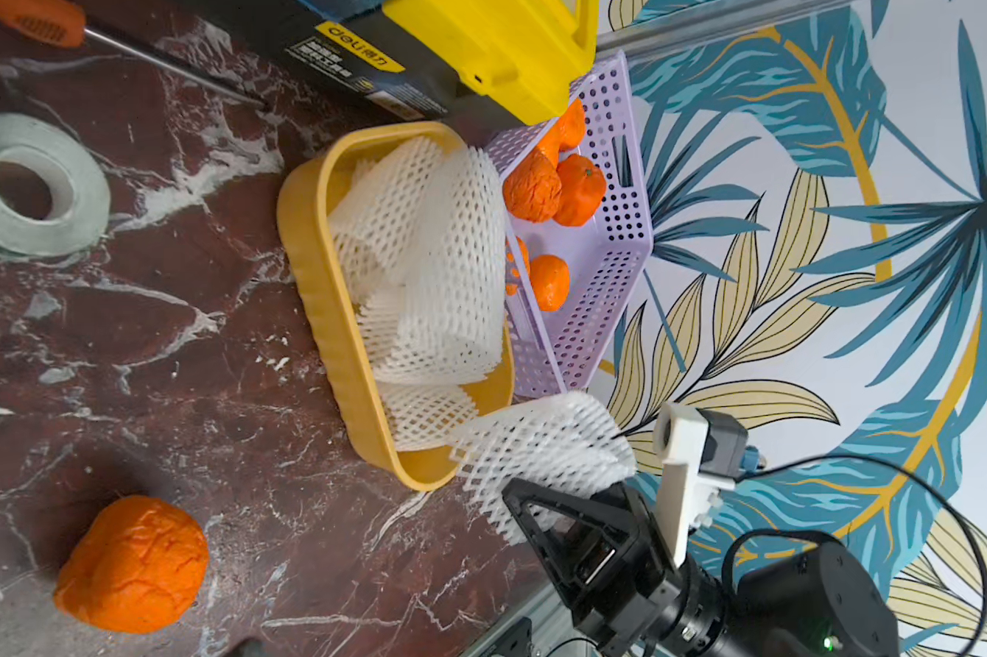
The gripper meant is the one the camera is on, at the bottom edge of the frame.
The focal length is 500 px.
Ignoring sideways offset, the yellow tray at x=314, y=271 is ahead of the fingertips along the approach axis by 24.6 cm.
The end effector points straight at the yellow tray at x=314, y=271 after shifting 12.6 cm to the left and 0.1 cm up.
